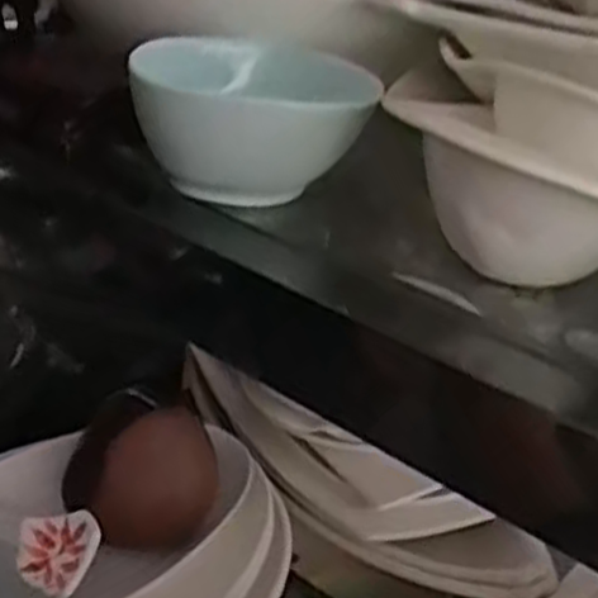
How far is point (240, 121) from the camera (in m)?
0.44
